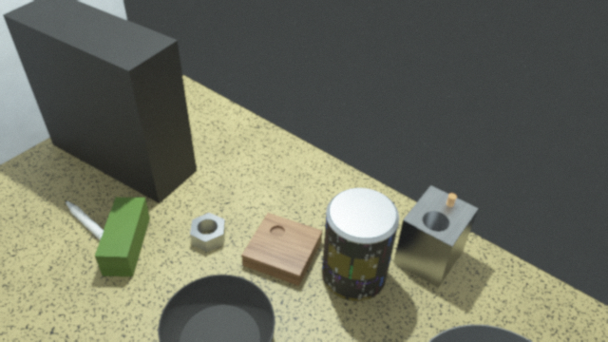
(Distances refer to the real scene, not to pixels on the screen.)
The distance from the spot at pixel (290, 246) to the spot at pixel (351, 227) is 0.117 metres.
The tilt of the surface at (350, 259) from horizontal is 90°.
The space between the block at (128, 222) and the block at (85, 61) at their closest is 0.025 metres.
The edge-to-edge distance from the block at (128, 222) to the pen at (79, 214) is 0.004 metres.
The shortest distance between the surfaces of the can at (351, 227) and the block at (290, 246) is 0.015 metres.
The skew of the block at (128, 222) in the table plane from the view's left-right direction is 89°.
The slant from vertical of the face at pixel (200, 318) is 90°.
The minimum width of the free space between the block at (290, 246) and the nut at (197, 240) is 0.033 metres.
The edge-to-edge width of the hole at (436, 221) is 0.029 metres.
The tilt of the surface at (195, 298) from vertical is 29°.
